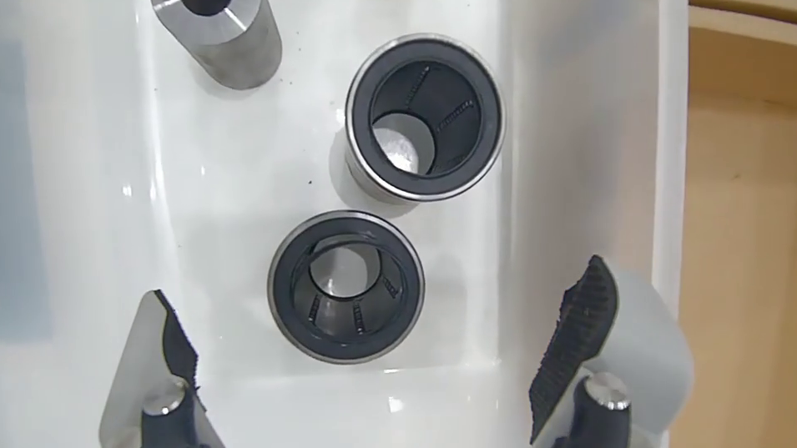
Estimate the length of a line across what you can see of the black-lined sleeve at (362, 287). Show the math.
Actual size ≈ 5.3 cm
Edge pixels: (267, 287), (424, 287)
Size in the image = 424 - 267 = 157 px
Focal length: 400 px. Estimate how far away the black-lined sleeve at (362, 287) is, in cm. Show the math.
Distance = focal length · actual size / size in the image = 400 · 5.3 / 157 = 13.5 cm
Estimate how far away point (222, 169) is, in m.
0.19
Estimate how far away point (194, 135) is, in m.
0.18
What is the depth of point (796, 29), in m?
0.14
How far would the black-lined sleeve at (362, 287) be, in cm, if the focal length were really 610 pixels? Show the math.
Distance = focal length · actual size / size in the image = 610 · 5.3 / 157 = 20.6 cm
